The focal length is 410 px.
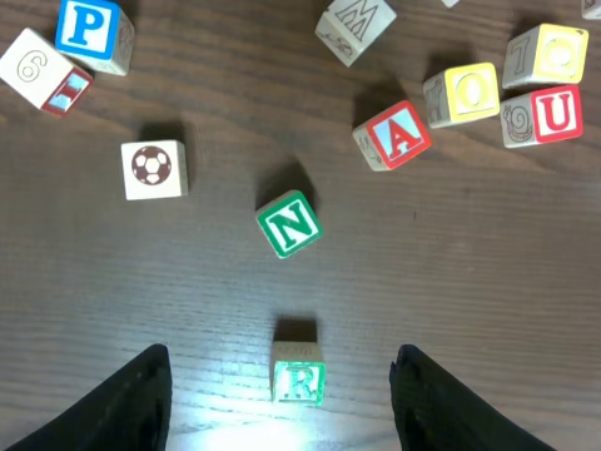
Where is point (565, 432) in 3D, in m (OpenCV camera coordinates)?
(0.190, 0.149, 0.299)

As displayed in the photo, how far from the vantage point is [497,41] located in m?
0.264

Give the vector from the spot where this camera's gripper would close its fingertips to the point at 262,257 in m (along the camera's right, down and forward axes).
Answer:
(-0.019, -0.014, 0.163)

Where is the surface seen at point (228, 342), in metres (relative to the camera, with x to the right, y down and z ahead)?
(-0.047, 0.076, 0.261)

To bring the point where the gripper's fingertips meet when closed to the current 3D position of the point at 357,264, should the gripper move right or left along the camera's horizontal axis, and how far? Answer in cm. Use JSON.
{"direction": "right", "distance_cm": 4.3}

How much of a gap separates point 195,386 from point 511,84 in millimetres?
276

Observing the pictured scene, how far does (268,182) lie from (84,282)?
13.0 centimetres

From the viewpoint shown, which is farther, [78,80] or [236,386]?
[236,386]

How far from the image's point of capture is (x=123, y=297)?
0.817 feet

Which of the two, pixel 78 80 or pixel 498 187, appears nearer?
pixel 78 80

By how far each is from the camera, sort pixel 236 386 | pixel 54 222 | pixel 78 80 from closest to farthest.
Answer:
pixel 78 80 < pixel 54 222 < pixel 236 386

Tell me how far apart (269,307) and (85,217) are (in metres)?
0.127

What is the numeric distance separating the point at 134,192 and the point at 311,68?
0.129 metres

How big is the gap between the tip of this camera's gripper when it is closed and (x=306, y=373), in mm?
153

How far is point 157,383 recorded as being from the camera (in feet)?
0.285

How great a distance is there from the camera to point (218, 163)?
0.249m

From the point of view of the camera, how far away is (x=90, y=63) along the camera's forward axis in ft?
0.712

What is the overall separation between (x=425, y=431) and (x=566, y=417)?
305 millimetres

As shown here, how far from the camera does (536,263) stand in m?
0.283

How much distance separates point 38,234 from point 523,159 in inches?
12.31

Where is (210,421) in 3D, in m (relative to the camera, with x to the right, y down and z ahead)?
(-0.059, 0.129, 0.264)

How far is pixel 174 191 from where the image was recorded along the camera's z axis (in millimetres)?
217

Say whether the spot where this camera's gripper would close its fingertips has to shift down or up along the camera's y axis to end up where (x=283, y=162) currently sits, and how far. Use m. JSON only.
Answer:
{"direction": "up", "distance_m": 0.073}

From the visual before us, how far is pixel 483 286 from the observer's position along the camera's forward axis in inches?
11.01

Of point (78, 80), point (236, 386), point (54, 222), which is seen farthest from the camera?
point (236, 386)

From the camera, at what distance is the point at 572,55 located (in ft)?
0.783

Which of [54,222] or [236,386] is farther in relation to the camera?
[236,386]
